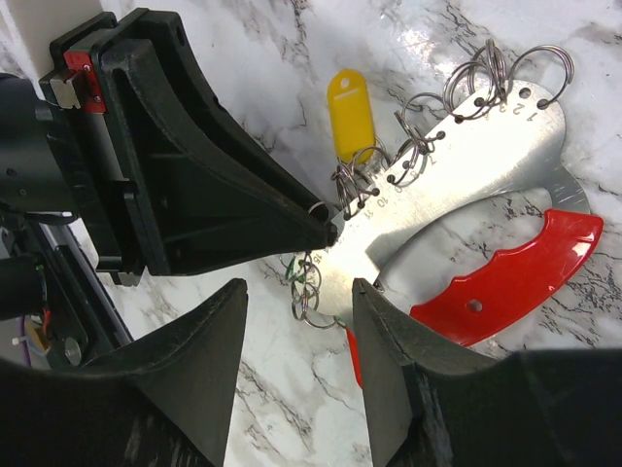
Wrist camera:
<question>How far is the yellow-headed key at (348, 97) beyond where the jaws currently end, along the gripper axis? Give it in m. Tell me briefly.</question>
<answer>I'd say 0.101 m.</answer>
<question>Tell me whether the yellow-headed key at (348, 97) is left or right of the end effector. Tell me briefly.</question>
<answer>I'm going with right.</answer>
